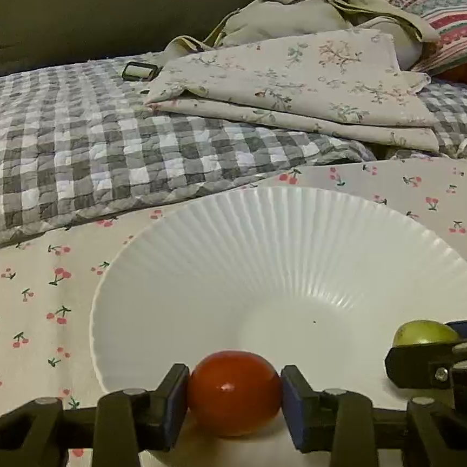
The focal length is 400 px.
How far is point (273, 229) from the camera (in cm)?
26.2
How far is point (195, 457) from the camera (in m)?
0.137
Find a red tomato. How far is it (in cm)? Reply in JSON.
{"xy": [234, 392], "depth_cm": 13.3}
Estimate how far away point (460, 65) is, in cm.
51.9
